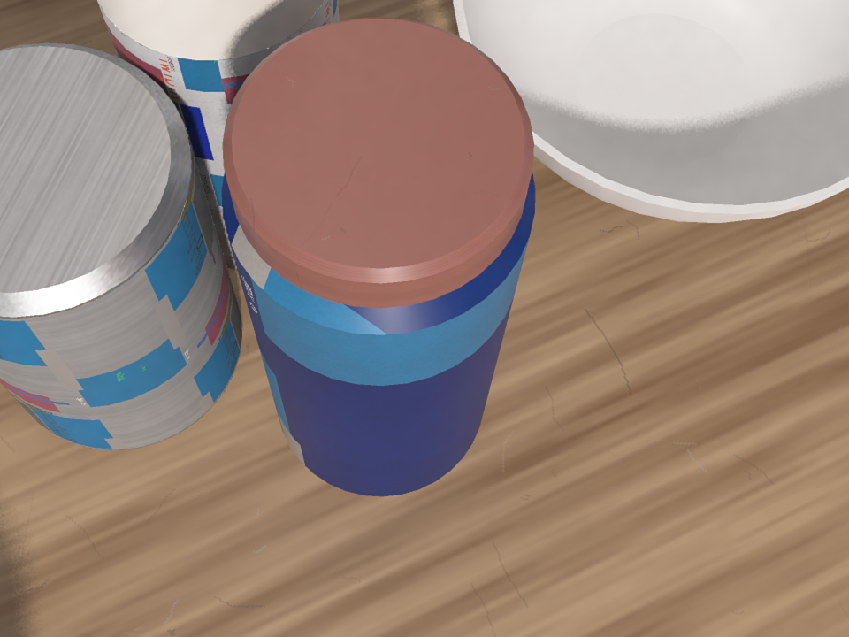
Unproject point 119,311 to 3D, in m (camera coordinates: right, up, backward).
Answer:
(-0.071, 0.002, -0.255)

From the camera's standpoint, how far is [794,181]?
361 mm

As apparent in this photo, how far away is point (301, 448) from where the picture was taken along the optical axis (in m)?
0.316

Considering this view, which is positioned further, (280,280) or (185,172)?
(185,172)

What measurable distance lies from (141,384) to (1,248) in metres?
0.063

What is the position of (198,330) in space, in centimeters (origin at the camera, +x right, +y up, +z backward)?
(-6.1, -0.3, -29.6)

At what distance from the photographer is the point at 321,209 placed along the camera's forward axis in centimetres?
20.1

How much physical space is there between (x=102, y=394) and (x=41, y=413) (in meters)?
0.033

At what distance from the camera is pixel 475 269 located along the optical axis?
207 mm

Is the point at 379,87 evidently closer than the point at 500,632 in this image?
Yes

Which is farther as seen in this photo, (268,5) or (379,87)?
(268,5)

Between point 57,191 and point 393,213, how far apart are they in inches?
3.62

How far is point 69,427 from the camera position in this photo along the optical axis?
31.7 centimetres

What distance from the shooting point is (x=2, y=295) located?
23.9cm

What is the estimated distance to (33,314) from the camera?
24.1 centimetres

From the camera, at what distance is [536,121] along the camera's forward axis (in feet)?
1.229

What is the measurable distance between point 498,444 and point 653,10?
179mm
